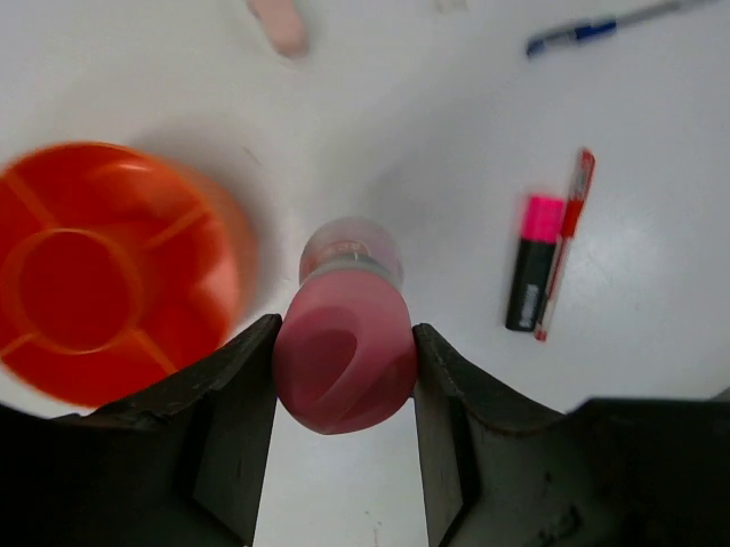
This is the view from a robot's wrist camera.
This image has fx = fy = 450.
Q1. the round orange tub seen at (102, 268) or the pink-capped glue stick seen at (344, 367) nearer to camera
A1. The pink-capped glue stick

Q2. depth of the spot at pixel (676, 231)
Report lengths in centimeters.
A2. 35.4 centimeters

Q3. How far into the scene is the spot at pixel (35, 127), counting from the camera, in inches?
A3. 12.3 inches

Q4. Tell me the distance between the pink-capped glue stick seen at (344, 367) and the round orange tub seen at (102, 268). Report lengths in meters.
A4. 0.180 meters

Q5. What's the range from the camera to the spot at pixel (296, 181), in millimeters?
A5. 330 millimeters

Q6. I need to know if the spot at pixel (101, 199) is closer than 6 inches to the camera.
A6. No

